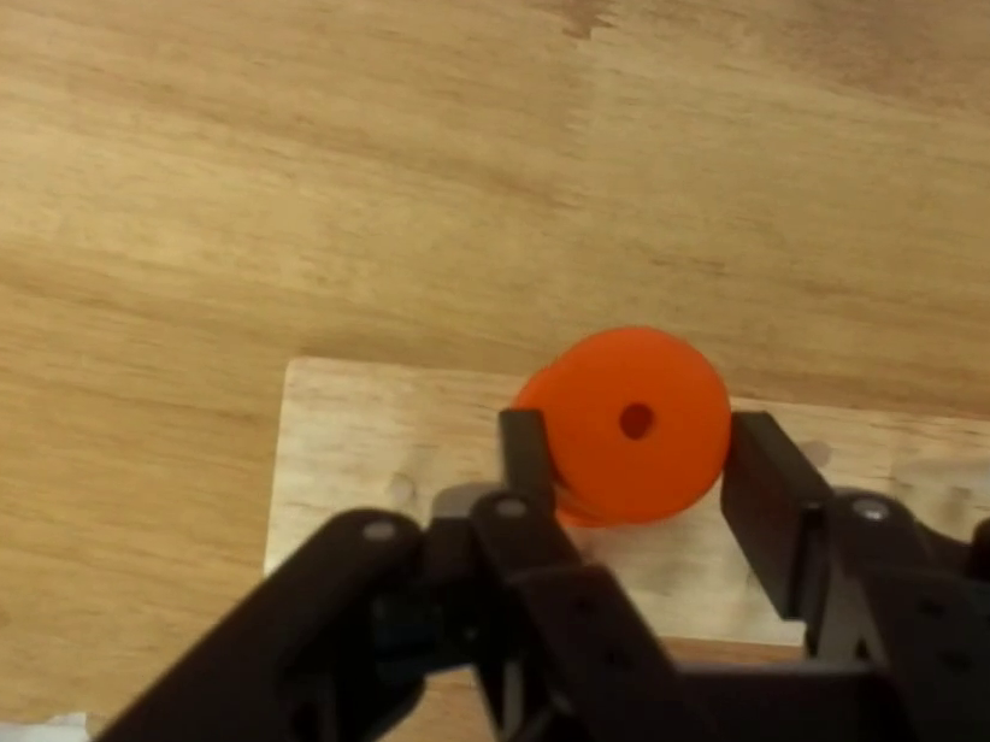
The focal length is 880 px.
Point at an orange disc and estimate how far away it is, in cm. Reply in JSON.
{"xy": [629, 395], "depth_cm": 16.1}
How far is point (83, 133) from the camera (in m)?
0.207
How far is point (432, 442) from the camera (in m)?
0.199
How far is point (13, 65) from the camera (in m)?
0.207
